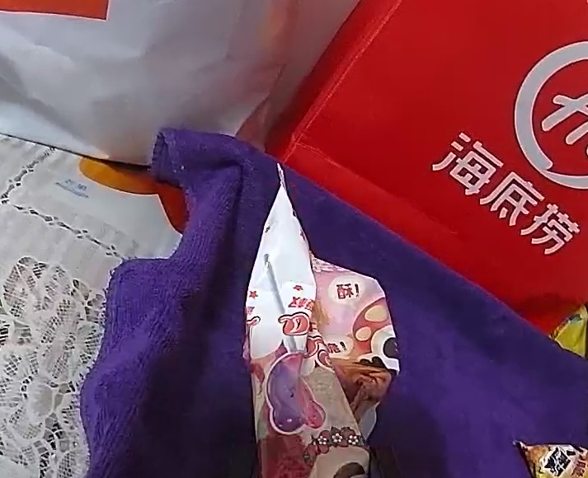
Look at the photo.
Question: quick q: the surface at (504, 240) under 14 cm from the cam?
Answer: no

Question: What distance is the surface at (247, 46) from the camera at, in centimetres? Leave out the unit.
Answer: 22.5

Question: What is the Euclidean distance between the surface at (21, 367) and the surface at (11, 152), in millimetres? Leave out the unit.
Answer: 117

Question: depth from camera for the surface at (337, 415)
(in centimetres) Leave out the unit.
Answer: 10.3

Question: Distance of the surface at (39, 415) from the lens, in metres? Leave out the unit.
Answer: 0.140

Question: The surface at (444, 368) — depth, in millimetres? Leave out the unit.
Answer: 267

